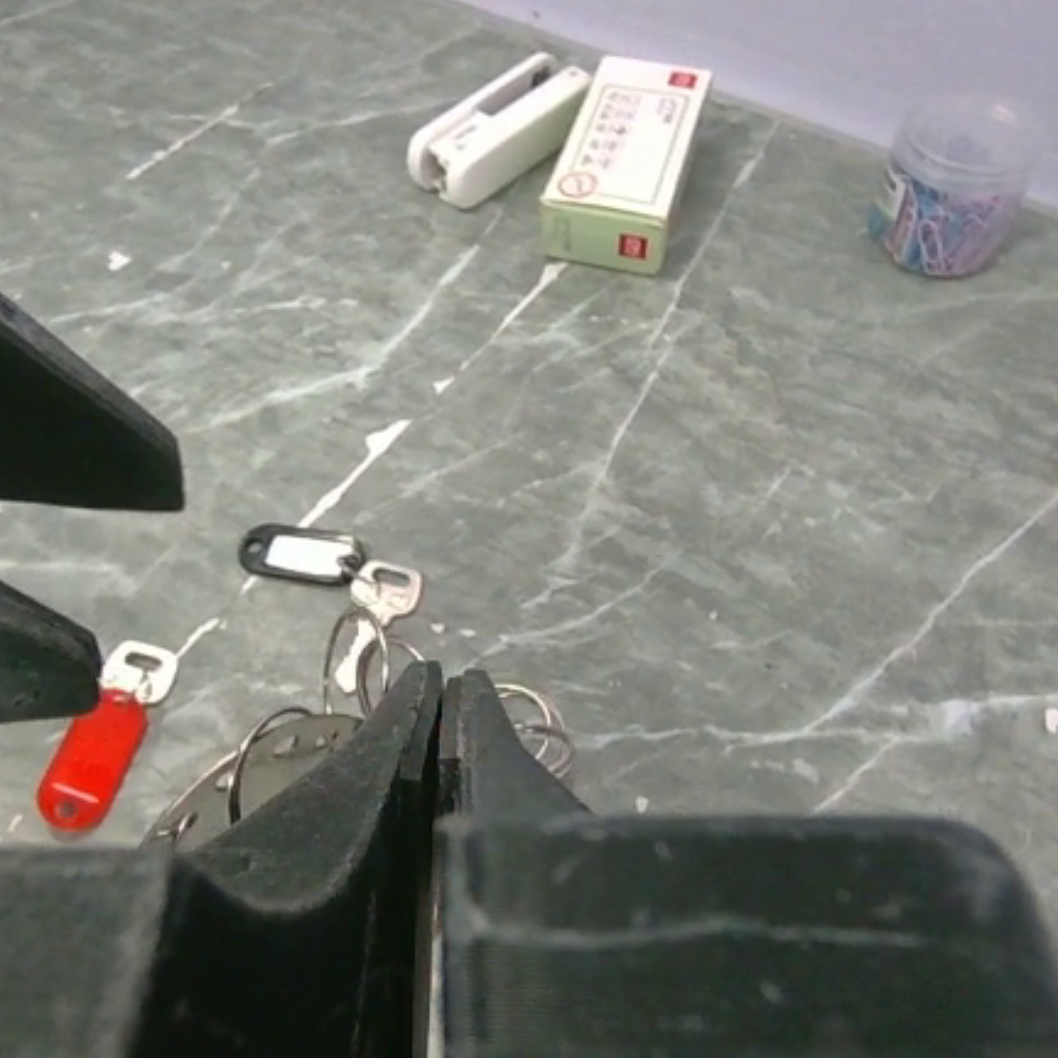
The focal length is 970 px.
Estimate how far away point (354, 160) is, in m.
0.495
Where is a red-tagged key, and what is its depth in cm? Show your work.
Position in the image: (87, 772)
Edge pixels: (59, 827), (149, 647)
Span in pixels = √((149 − 59)² + (827 − 647)²) = 201 px
Physical span ≈ 6.8 cm
Depth = focal length × physical span ÷ span in pixels = 970 × 6.8 ÷ 201 = 32.8 cm
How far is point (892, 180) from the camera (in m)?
0.417
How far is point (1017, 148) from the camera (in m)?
0.394
